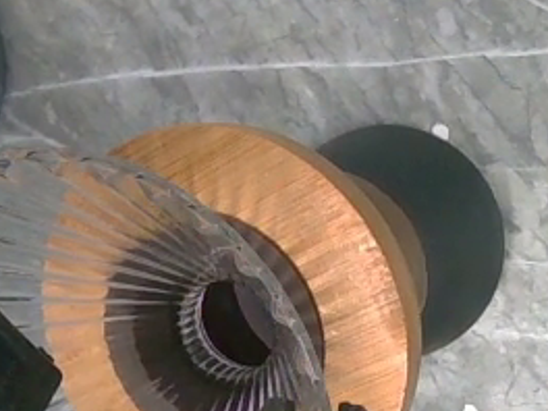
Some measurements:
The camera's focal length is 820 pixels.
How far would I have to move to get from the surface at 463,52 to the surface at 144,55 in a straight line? Around 13.8 cm.
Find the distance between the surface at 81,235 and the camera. I'd say 20.5 cm.
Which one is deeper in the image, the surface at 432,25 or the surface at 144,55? The surface at 144,55 sits farther back.
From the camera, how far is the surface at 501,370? Around 31.0 cm.
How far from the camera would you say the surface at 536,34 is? I'd estimate 29.0 cm.
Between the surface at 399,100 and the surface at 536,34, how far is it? Best guess: 5.5 cm.
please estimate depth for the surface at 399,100 The surface at 399,100 sits about 31.6 cm away.
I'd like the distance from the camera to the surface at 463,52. Approximately 30.2 cm.
